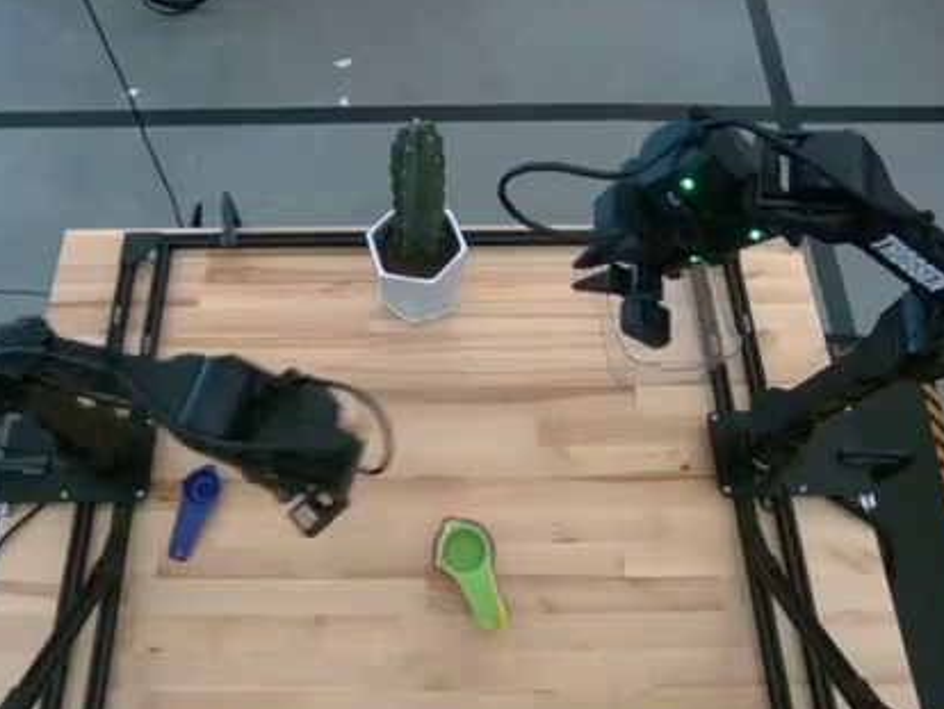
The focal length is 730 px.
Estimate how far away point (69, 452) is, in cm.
88.1
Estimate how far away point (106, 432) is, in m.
0.90
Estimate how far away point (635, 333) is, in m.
0.63
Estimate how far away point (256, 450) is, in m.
0.58
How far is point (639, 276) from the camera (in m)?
0.66
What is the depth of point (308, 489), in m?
0.70
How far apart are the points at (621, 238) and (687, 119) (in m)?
0.10
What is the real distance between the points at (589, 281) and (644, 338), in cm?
9.7
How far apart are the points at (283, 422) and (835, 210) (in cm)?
45.3
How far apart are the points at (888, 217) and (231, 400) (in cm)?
51.4
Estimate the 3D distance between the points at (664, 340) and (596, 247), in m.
0.12
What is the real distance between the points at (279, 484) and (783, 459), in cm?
63.8
